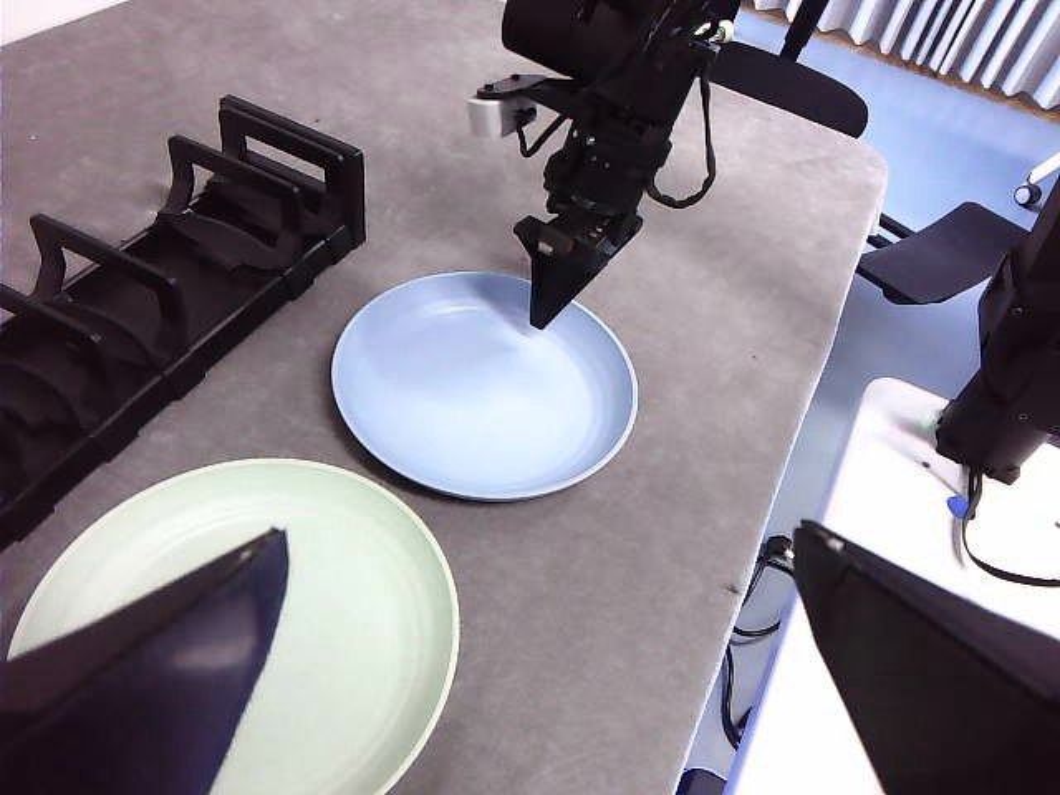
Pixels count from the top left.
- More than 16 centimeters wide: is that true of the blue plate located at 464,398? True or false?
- true
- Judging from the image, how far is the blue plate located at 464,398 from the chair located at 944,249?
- 120 centimeters
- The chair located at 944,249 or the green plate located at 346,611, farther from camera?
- the chair
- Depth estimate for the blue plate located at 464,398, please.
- 51 centimeters
